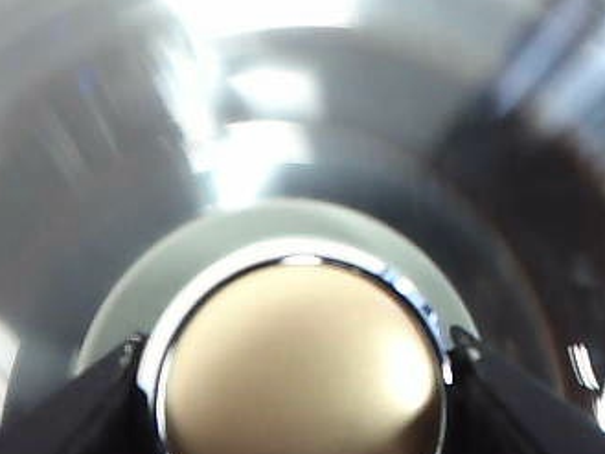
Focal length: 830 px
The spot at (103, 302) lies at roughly 18 cm from the camera.
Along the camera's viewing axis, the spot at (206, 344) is 11 cm out.
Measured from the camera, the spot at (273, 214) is 19 cm away.
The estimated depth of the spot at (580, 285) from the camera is 19 cm.
